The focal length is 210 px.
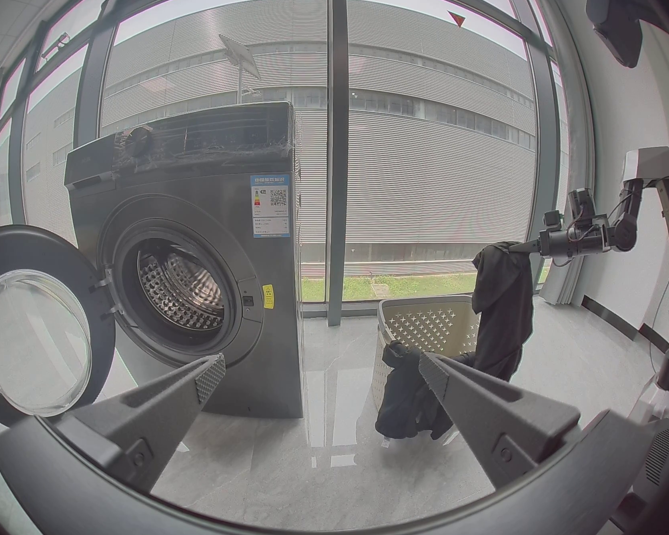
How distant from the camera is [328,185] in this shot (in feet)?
2.854

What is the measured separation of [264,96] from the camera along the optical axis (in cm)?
74.2

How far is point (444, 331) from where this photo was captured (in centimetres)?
71.9

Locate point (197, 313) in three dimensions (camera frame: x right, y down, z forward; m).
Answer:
(-0.442, 0.156, 0.590)

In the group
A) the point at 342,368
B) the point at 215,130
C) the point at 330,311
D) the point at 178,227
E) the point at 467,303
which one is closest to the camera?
the point at 215,130

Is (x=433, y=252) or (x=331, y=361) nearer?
(x=331, y=361)

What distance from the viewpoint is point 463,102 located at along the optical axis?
0.819 m

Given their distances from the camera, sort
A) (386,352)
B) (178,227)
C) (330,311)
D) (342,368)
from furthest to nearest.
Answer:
(330,311)
(342,368)
(386,352)
(178,227)

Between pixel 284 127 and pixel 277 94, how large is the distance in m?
0.753

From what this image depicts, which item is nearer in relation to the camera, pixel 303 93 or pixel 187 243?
pixel 187 243

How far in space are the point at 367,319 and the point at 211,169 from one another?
104.4 cm

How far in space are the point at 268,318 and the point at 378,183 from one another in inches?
32.62

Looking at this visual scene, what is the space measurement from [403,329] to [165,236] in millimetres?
742

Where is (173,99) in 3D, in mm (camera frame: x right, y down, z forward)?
(-805, -850, 664)

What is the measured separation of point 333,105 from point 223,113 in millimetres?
608

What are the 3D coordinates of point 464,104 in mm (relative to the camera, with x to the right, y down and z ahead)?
(728, -861, 824)

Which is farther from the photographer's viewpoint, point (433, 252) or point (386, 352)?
point (433, 252)

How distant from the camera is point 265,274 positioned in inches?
15.10

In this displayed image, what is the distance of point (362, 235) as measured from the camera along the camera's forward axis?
3.463 feet

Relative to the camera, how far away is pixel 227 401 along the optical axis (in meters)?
0.520

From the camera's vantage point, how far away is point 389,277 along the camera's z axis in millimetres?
1178

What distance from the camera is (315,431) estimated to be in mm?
558

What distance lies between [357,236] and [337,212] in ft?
0.745
